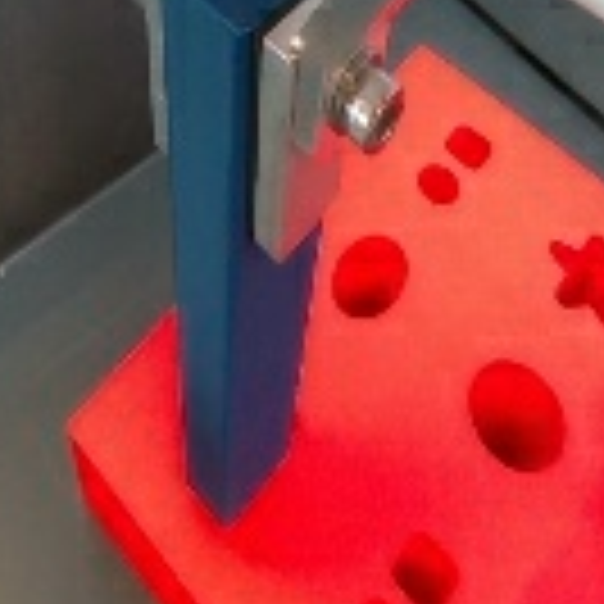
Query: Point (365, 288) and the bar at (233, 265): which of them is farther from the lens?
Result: Point (365, 288).
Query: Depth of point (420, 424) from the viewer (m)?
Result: Its depth is about 0.270m.
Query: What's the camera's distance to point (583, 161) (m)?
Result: It's 0.416m away.
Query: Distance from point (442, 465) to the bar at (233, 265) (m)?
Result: Roughly 0.139m in a straight line.
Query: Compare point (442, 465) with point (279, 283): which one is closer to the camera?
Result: Point (279, 283) is nearer the lens.
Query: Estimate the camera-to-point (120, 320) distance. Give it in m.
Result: Around 0.329m.
